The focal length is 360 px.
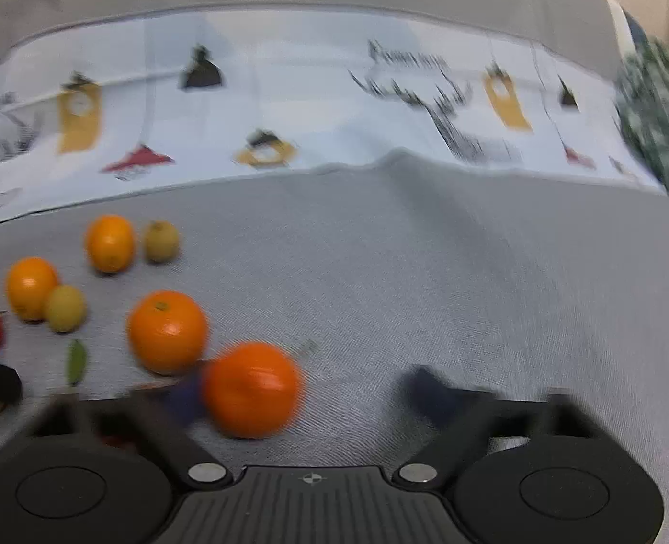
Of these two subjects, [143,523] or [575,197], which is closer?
[143,523]

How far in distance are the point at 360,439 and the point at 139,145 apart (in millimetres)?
376

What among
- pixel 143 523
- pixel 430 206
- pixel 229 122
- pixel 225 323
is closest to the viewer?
pixel 143 523

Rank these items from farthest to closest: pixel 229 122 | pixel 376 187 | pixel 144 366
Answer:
1. pixel 229 122
2. pixel 376 187
3. pixel 144 366

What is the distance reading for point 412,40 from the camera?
447 mm

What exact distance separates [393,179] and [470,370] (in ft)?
0.62

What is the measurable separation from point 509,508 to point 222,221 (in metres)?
0.24

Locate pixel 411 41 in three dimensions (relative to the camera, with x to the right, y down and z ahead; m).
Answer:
(0.119, -0.344, 0.447)

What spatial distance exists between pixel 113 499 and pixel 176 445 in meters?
0.02

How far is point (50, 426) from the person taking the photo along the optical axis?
2.44 inches

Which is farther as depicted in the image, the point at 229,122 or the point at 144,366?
the point at 229,122

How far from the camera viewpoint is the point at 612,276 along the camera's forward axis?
0.737ft

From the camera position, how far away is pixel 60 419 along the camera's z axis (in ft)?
0.21

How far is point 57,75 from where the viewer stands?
29.7cm

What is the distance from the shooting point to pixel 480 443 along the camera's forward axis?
0.223 ft

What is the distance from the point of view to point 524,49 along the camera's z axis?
1.566ft

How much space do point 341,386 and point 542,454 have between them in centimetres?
10.3

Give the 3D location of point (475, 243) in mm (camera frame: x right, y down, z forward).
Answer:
(98, -20, 234)

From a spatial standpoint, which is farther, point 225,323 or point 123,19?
point 123,19

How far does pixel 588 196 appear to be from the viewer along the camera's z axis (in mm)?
349

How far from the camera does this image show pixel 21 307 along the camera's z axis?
0.15 meters

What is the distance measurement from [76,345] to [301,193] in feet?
0.64

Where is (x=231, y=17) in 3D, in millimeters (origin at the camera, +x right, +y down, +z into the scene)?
(-130, -338, 371)
